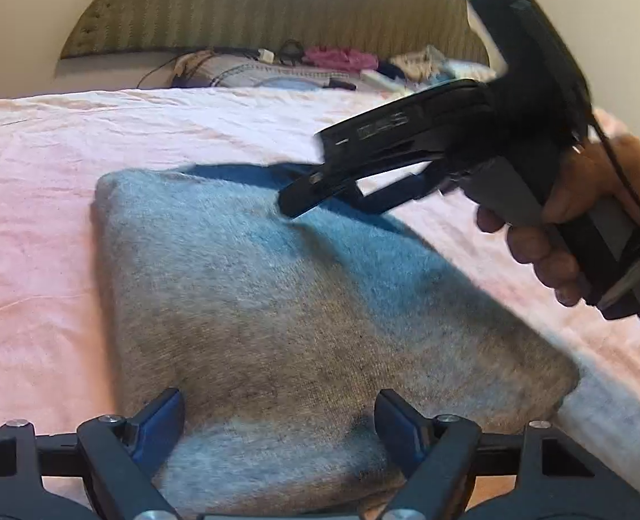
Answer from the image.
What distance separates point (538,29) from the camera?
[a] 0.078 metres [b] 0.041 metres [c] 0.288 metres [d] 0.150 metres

d

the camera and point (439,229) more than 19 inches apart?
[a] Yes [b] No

b

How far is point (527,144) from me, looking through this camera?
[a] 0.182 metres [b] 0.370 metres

a

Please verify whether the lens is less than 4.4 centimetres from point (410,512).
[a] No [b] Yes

a

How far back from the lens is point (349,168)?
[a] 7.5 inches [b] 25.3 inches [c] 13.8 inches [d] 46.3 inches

a

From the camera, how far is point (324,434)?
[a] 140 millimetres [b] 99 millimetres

a

